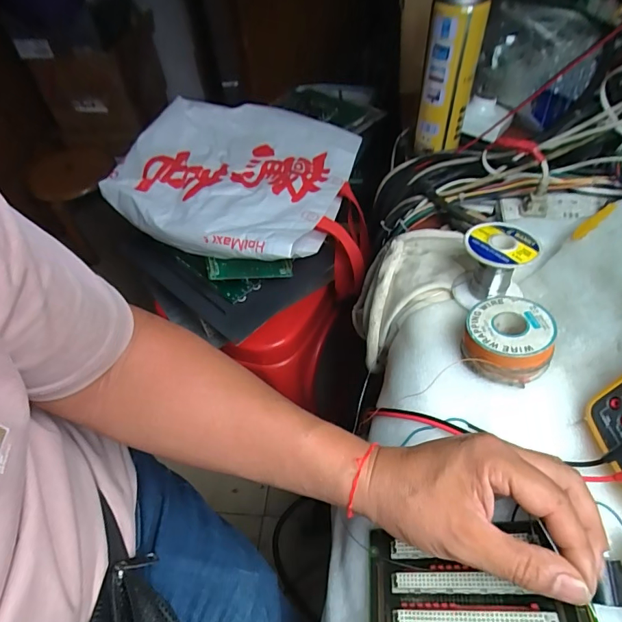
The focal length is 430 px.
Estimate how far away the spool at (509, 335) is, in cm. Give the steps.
Endpoints: (462, 339), (556, 339)
Real span ≈ 8.0 cm
Span in the image = 556 - 462 = 94 px
Depth = focal length · real span / span in the image = 430 · 8.0 / 94 = 36.6 cm
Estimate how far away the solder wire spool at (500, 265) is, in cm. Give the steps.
Endpoints: (453, 297), (538, 242)
Real span ≈ 9.6 cm
Span in the image = √((538 - 453)² + (297 - 242)²) = 101 px
Depth = focal length · real span / span in the image = 430 · 9.6 / 101 = 40.9 cm
